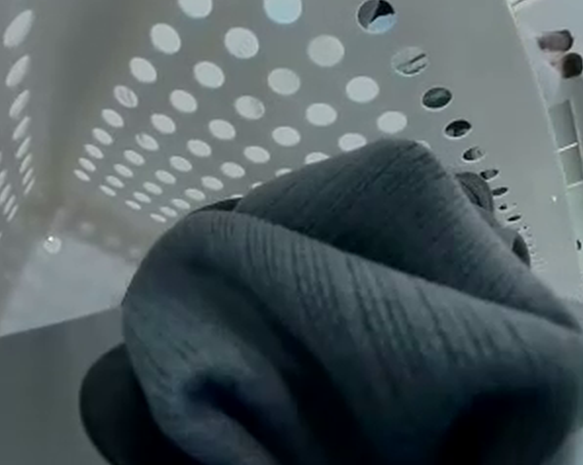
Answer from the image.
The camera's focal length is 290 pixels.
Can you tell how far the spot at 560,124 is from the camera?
11.1 feet.
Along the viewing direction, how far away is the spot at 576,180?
11.9 feet.
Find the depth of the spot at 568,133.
11.2 feet.
